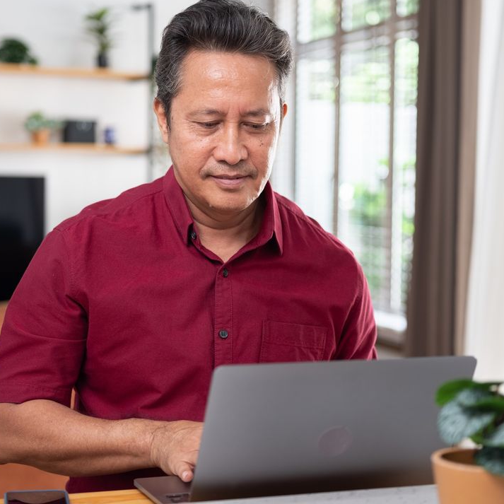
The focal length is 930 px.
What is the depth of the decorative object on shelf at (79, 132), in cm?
567.2
